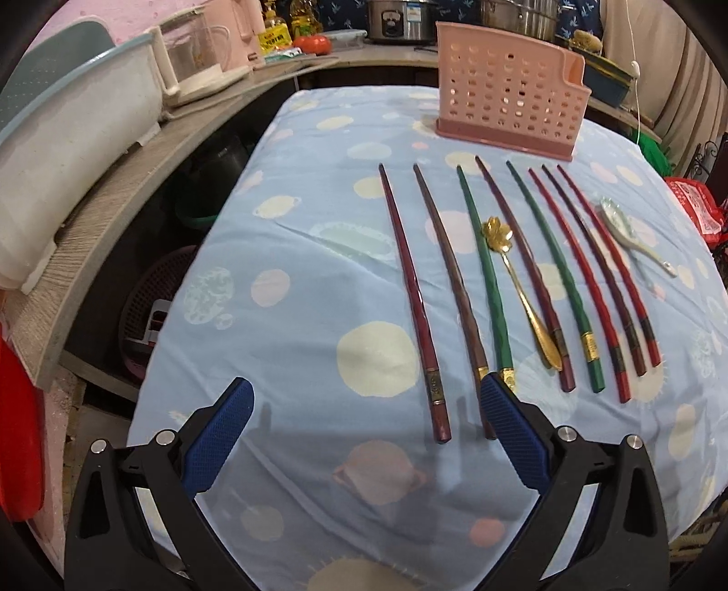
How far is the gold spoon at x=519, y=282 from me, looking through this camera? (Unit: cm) roughly 17.2 centimetres
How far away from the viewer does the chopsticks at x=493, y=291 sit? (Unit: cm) roughly 16.7 centimetres
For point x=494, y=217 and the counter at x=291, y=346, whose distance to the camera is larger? point x=494, y=217
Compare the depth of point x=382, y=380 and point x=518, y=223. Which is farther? point x=518, y=223
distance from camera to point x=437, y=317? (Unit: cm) roughly 16.4 centimetres
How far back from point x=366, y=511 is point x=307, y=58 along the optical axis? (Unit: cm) roughly 34.5 centimetres
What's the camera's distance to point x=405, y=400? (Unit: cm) roughly 14.0 centimetres
